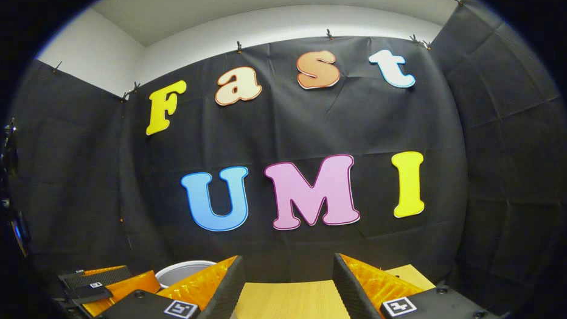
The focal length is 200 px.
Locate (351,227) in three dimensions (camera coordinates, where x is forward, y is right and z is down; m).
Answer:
(0.620, 0.245, 0.268)

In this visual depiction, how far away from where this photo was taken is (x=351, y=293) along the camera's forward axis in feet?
0.28

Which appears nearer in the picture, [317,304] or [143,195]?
[317,304]

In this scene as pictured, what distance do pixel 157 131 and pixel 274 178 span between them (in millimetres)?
563

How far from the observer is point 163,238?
0.72 m

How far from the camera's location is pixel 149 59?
24.69 inches

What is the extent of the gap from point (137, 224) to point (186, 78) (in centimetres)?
78.0

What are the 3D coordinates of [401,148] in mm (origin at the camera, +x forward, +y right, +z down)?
(600, 419, -52)

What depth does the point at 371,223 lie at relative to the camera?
2.009 ft

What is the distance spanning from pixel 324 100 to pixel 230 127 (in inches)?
13.63

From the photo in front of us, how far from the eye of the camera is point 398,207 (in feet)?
1.96

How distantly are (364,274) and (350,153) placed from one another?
1.860 ft

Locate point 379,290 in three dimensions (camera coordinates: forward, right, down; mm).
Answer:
(73, 54, 79)

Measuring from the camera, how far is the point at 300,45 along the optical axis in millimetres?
589

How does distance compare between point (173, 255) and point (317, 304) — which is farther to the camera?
point (173, 255)

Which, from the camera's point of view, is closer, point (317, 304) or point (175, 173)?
point (317, 304)

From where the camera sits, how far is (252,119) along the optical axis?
26.07 inches

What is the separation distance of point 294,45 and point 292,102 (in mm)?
252

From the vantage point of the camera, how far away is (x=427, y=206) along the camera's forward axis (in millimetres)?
586

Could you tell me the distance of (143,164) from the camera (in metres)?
0.73

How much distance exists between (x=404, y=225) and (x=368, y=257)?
0.20 m
